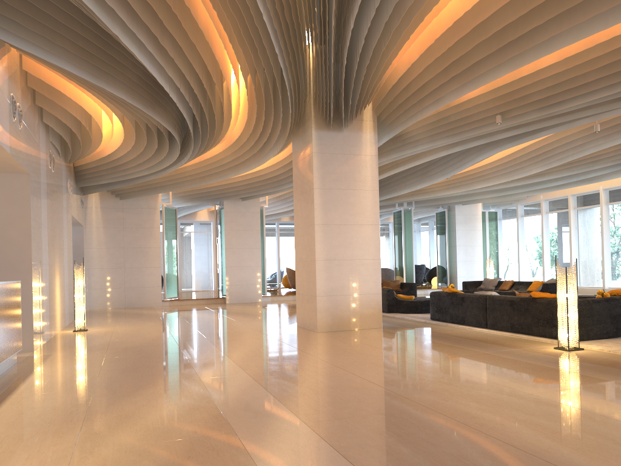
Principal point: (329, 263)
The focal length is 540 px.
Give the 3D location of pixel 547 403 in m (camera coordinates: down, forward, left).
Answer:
(1.09, 4.21, -1.71)

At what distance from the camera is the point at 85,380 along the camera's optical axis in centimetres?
564

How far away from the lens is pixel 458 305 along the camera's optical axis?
32.2 ft

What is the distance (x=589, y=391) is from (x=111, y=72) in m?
6.56

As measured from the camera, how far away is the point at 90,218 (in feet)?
56.3

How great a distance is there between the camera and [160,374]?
19.1 feet

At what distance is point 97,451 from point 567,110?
821 cm

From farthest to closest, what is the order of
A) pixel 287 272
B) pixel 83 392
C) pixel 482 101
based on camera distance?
1. pixel 287 272
2. pixel 482 101
3. pixel 83 392

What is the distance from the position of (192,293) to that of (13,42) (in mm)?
17432

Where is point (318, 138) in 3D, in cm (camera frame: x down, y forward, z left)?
(-220, 939, 19)

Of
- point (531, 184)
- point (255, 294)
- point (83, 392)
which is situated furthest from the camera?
point (255, 294)

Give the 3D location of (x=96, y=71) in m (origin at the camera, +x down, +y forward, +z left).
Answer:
(-2.40, 6.71, 2.90)

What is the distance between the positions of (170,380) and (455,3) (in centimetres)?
524

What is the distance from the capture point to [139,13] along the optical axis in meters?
5.34

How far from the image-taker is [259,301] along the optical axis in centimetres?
1872

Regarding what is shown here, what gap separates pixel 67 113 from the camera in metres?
9.51

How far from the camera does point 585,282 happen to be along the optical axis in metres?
18.8

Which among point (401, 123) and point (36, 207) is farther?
point (401, 123)

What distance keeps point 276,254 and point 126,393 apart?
22.0 m

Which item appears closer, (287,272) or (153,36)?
(153,36)

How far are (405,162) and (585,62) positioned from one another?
587cm

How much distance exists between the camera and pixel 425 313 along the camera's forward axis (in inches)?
488

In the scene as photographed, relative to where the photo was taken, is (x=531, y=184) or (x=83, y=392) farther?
(x=531, y=184)
